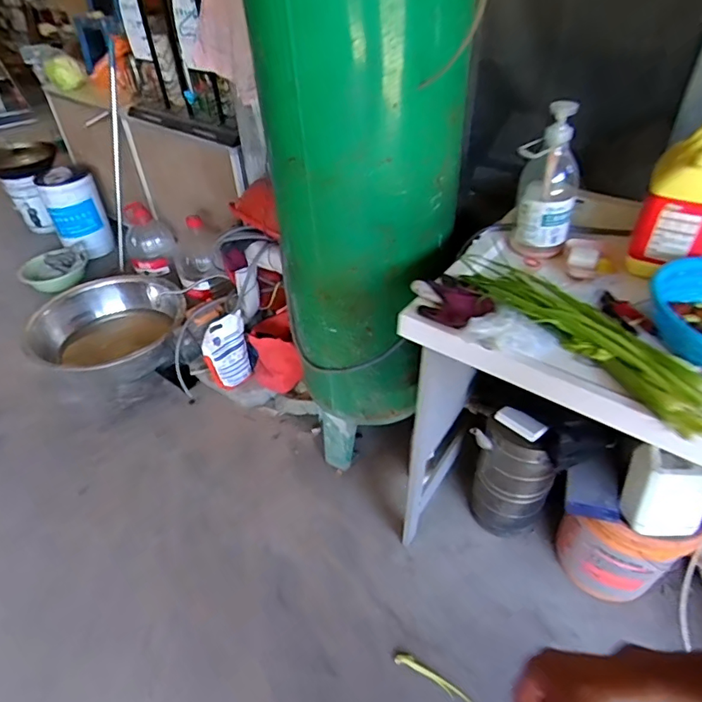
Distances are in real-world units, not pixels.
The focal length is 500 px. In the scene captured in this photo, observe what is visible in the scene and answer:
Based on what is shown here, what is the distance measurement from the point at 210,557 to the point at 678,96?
1711 millimetres

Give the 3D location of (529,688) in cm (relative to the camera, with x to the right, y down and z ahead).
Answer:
(20.8, 39.4, 58.6)

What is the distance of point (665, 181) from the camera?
1.01 metres

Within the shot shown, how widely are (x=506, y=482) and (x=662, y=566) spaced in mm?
399

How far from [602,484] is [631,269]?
544 millimetres

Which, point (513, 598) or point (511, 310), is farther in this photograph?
point (513, 598)

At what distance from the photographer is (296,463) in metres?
1.76

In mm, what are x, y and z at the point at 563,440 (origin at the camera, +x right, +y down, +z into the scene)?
(507, 213, 1195)

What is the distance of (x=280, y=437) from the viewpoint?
1855mm

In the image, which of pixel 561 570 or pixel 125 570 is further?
pixel 125 570

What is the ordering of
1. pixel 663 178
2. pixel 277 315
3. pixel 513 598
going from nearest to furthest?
1. pixel 663 178
2. pixel 513 598
3. pixel 277 315

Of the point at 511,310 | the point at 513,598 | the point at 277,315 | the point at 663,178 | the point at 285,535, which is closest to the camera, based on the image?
the point at 511,310

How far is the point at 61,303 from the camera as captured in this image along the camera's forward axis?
7.047 feet

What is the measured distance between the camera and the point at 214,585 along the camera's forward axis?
58.21 inches

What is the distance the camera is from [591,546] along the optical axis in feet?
4.27

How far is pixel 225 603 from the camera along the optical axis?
143.1cm

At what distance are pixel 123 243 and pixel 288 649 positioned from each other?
2.04m

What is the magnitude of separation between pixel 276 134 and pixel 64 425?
1475 millimetres

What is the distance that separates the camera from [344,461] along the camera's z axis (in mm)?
1701

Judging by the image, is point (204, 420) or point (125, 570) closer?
point (125, 570)

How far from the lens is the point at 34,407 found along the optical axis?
1943mm

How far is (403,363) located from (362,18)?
84.5cm

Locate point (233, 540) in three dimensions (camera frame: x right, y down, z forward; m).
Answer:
(-0.362, 0.584, 1.549)
